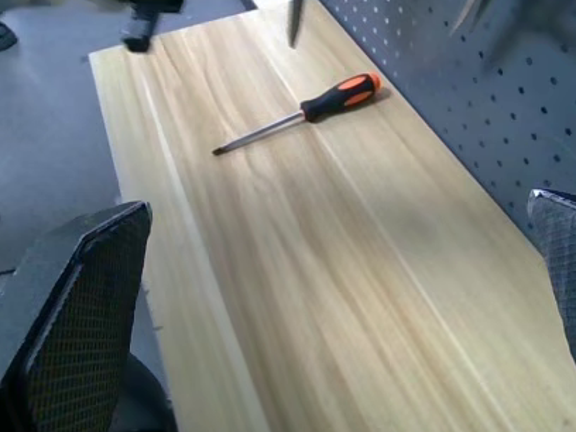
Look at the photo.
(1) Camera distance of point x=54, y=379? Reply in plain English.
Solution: Close to 6.6 cm.
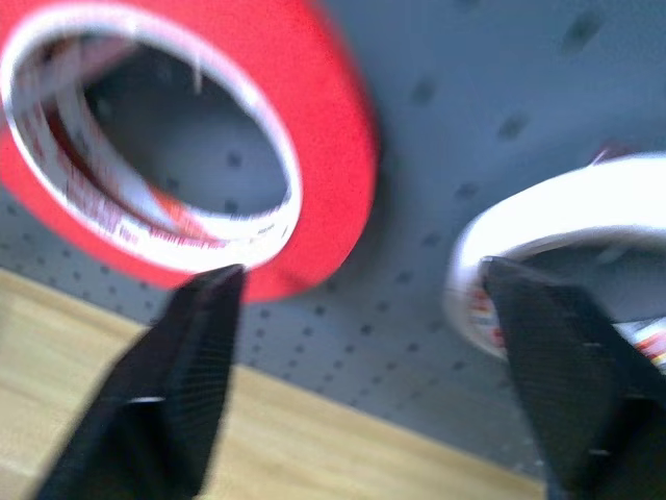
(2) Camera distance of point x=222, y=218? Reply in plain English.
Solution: Close to 15.5 cm.
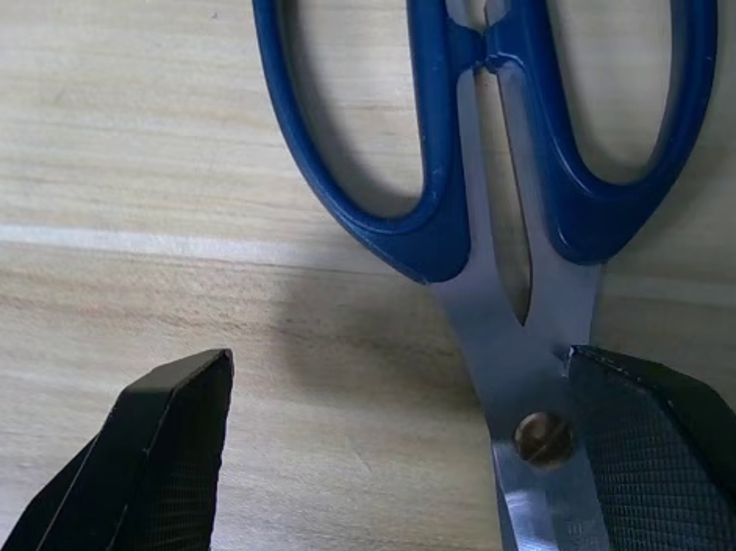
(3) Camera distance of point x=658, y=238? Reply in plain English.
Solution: Close to 11.6 cm.
